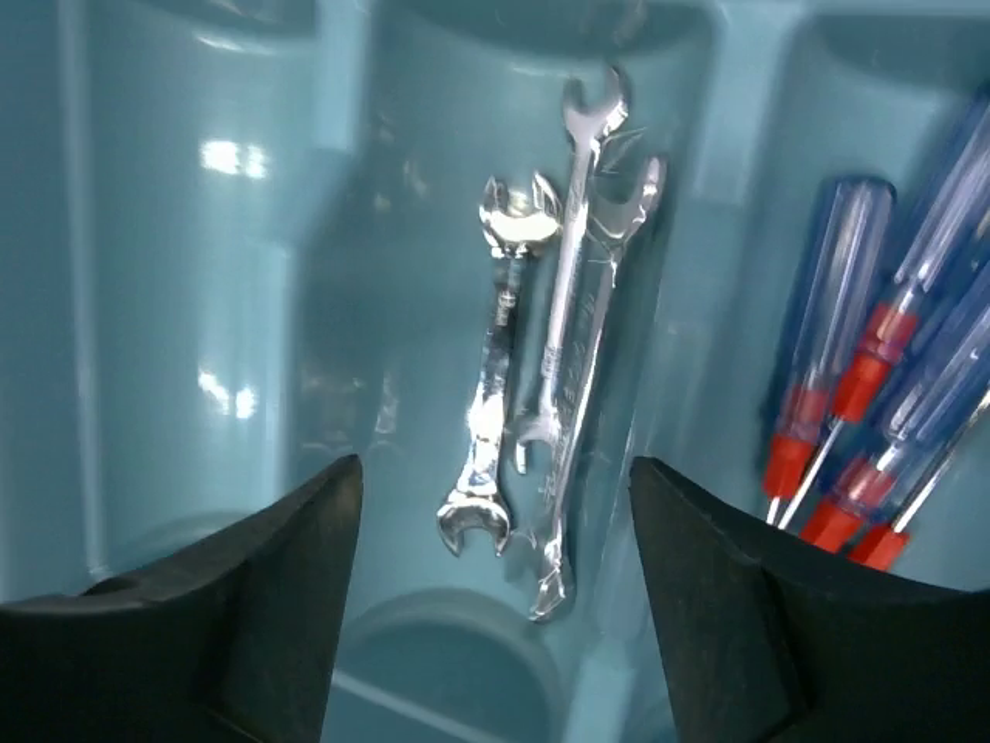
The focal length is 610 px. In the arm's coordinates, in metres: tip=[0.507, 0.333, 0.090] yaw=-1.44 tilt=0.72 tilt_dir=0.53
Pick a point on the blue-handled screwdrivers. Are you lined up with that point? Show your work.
Blue-handled screwdrivers: pixel (851, 372)
Going straight down, the gripper lands at: (573, 394)
Error right in the picture ≈ 0.093 m
Error up in the picture ≈ 0.015 m
Picture right, in the arm's axes = (cos(yaw), sin(yaw)) = (cos(-1.44), sin(-1.44)) = (0.130, -0.991)
Picture up, in the arm's axes = (-sin(yaw), cos(yaw)) = (0.991, 0.130)
Move = error right * picture right + error up * picture up = 0.093 * (0.130, -0.991) + 0.015 * (0.991, 0.130) = (0.027, -0.090) m
New position = tip + move = (0.507, 0.333) + (0.027, -0.090) = (0.534, 0.243) m
Length of the move = sqrt(0.027^2 + (-0.090)^2) = 0.094 m
Lined up (within 0.02 m)? 0.094 >= 0.02, so no
